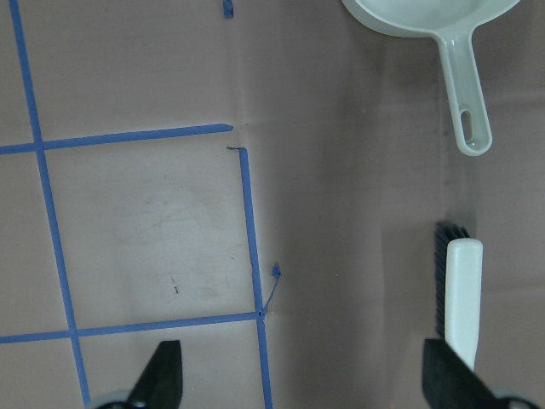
### Where along the depth axis is the spot at (226, 111), counting from the camera?
46.7 centimetres

### depth of the spot at (478, 228)
49.3 centimetres

### Distance of the spot at (450, 268) from the lens?
44.3 centimetres

### What's the range from the camera to the spot at (190, 291)?
50.0 centimetres

### How far is the spot at (450, 268) away from the spot at (404, 79)?
22.5 centimetres

### What depth does the camera see the spot at (71, 122) at?
46.5 centimetres

### Camera distance of the spot at (185, 188)?
48.0 centimetres

